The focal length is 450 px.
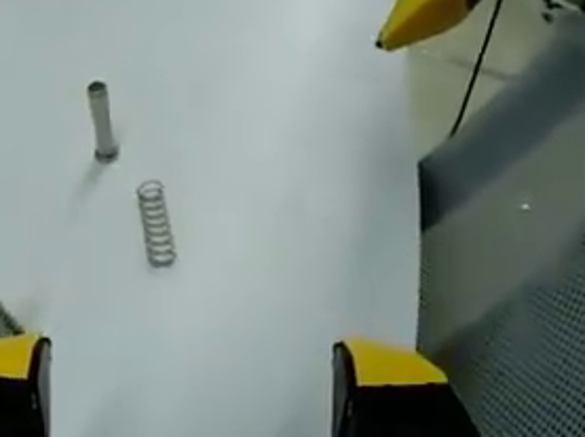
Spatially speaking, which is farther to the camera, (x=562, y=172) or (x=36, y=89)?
(x=36, y=89)

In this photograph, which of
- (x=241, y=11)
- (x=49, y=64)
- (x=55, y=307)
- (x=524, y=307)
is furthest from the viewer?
(x=241, y=11)

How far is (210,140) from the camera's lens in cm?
30.0

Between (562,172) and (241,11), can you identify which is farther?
(241,11)

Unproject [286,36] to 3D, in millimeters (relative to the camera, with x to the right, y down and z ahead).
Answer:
(-2, -168, 395)

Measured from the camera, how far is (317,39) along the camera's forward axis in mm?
404

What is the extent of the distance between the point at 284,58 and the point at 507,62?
218.6 centimetres

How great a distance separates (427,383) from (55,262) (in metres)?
0.209

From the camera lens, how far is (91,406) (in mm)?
187

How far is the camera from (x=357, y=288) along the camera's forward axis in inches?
10.13

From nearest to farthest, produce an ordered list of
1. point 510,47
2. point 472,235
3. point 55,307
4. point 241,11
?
point 55,307 < point 472,235 < point 241,11 < point 510,47

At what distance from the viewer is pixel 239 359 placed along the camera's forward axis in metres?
0.219

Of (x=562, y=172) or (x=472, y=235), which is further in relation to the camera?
(x=472, y=235)

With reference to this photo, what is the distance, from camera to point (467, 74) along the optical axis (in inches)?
76.40

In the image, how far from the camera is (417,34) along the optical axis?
7.46 inches

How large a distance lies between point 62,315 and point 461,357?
23.0 cm

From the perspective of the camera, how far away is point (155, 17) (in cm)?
38.2

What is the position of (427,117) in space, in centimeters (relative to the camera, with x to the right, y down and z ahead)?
(54.8, -37.9, 169.5)

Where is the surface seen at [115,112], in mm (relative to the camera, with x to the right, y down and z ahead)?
(-128, -75, 299)

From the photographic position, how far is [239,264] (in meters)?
0.251

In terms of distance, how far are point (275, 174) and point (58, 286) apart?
0.505 feet

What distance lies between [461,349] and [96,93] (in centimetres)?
26.8

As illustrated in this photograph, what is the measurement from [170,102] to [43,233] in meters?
0.139
